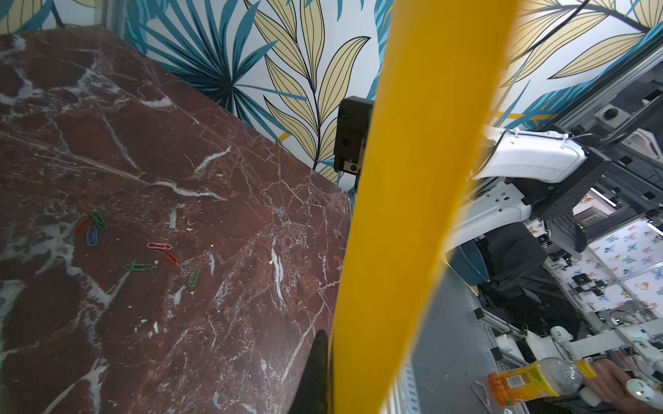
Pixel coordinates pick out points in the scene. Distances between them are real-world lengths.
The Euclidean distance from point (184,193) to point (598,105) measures 0.964 m.
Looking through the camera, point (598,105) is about 0.581 m away.
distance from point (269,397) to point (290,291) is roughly 0.144 m
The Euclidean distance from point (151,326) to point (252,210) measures 0.237 m.
